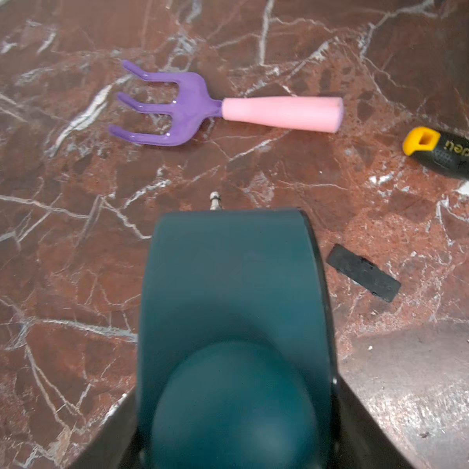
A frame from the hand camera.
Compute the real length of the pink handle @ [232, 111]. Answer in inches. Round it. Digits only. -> 4
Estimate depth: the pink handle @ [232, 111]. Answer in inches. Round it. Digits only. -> 9
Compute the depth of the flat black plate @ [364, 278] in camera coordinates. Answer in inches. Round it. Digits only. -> 8
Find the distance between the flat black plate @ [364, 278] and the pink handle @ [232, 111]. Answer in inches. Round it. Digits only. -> 7
